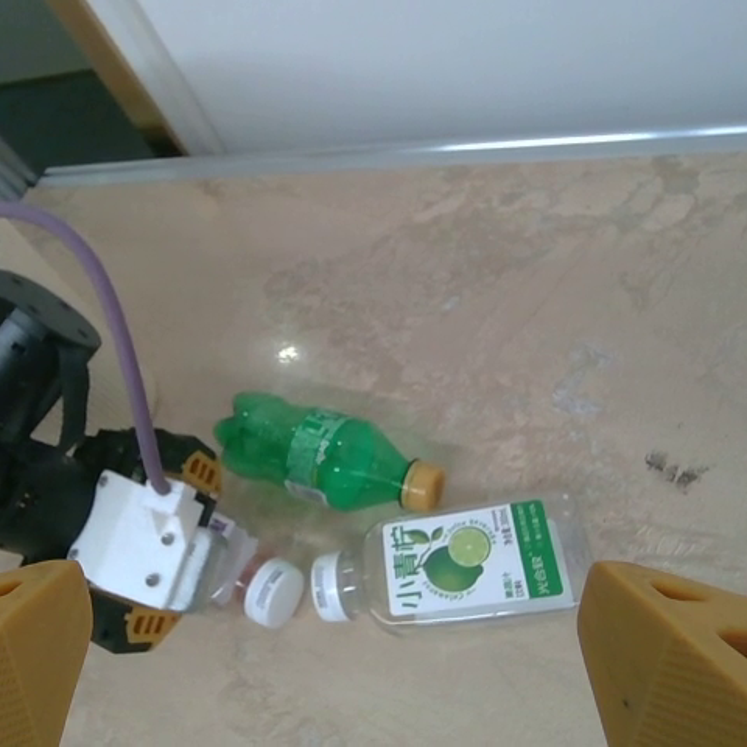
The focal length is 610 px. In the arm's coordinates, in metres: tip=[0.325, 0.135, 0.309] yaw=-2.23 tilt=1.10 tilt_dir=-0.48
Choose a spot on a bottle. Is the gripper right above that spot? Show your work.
Bottle: pixel (335, 459)
Going straight down, the gripper lands at: (519, 732)
Error right in the picture ≈ -0.083 m
Error up in the picture ≈ 0.145 m
Picture right, in the arm's axes = (cos(yaw), sin(yaw)) = (cos(-2.23), sin(-2.23)) = (-0.612, -0.790)
Picture up, in the arm's axes = (-sin(yaw), cos(yaw)) = (0.790, -0.612)
Move = error right × picture right + error up × picture up = -0.083 × (-0.612, -0.790) + 0.145 × (0.790, -0.612) = (0.165, -0.023) m
Target = tip + move = (0.325, 0.135) + (0.165, -0.023) = (0.490, 0.112) m
Distance to move = √(0.165² + (-0.023)²) = 0.167 m
Lined up (within 0.02 m)? 0.167 ≥ 0.02, so no
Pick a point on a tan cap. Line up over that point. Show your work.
Tan cap: pixel (424, 478)
Going straight down, the gripper lands at: (519, 732)
Error right in the picture ≈ -0.031 m
Error up in the picture ≈ 0.130 m
Picture right, in the arm's axes = (cos(yaw), sin(yaw)) = (cos(-2.23), sin(-2.23)) = (-0.612, -0.790)
Picture up, in the arm's axes = (-sin(yaw), cos(yaw)) = (0.790, -0.612)
Move = error right × picture right + error up × picture up = -0.031 × (-0.612, -0.790) + 0.130 × (0.790, -0.612) = (0.122, -0.055) m
Target = tip + move = (0.325, 0.135) + (0.122, -0.055) = (0.447, 0.080) m
Distance to move = √(0.122² + (-0.055)²) = 0.134 m
Lined up to begin with (within 0.02 m)? 0.134 ≥ 0.02, so no
